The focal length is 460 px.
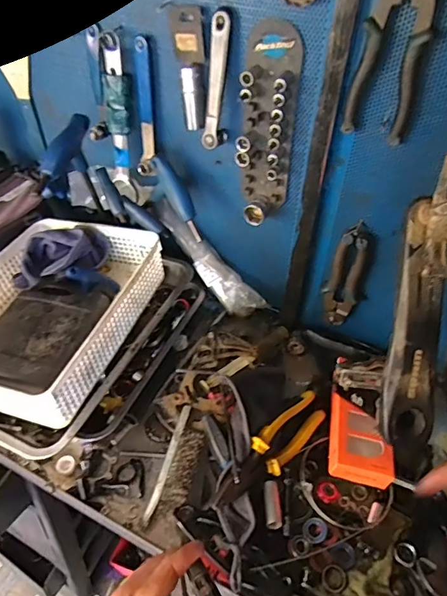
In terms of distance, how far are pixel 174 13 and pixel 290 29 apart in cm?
14.7

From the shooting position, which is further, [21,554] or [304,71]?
[21,554]

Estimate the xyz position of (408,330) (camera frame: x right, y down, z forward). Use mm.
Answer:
(153, 27, 376)

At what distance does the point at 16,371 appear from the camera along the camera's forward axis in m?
0.56

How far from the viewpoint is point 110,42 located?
0.61 m

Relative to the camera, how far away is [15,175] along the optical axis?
0.81 metres

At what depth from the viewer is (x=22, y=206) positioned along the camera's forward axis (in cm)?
77.7

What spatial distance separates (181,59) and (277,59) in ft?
0.43

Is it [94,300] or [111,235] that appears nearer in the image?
[94,300]

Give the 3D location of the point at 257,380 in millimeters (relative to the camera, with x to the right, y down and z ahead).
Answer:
(48, 117, 650)

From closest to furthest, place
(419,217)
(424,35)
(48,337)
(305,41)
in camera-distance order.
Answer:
(419,217)
(424,35)
(305,41)
(48,337)

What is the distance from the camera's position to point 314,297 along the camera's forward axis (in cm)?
76.0

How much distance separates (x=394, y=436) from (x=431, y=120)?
1.148ft

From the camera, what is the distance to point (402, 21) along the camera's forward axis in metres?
0.46

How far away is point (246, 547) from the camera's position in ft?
1.80

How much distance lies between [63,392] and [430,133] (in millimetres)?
525

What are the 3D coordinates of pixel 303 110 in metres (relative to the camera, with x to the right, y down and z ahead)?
(0.101, -0.238, 0.578)

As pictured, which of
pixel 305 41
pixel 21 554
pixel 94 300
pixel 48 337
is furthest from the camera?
pixel 21 554

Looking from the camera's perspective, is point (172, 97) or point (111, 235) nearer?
point (172, 97)

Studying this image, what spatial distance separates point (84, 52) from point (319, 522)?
72.6 centimetres

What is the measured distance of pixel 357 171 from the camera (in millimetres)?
592

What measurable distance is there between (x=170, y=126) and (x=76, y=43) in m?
0.18

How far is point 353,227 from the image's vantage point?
63.3cm
